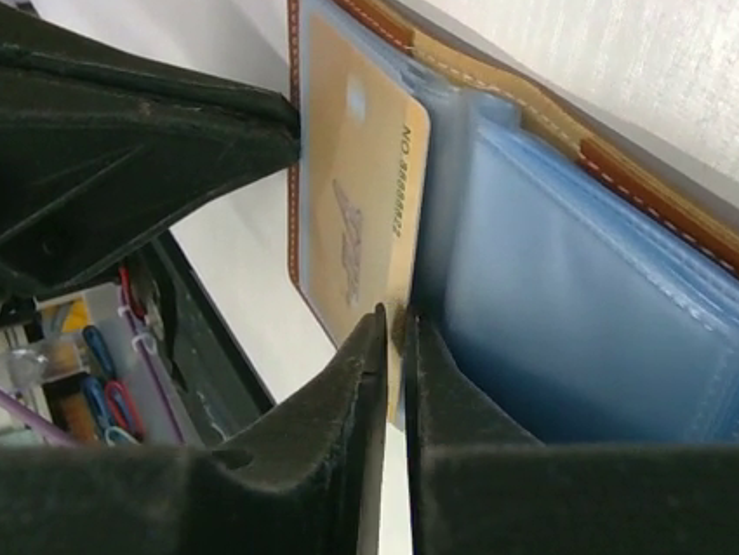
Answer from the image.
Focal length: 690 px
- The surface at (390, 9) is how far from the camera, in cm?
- I'd estimate 13.2 centimeters.
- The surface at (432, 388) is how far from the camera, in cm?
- I'd estimate 10.0 centimeters.
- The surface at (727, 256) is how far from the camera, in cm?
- I'd estimate 8.1 centimeters.
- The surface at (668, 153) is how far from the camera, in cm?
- I'd estimate 9.0 centimeters.
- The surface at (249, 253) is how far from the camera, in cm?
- I'd estimate 26.5 centimeters.
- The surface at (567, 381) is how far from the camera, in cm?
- I'd estimate 10.3 centimeters.
